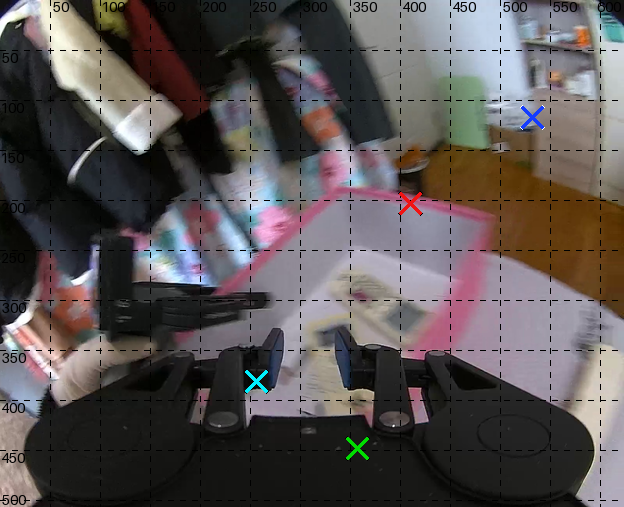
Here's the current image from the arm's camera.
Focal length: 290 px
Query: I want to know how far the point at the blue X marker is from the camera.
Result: 125.2 cm
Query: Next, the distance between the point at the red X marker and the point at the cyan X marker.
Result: 28.0 cm
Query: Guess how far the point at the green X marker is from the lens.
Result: 4.9 cm
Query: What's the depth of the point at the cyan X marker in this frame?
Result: 9.3 cm
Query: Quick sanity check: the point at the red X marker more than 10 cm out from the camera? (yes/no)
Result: yes
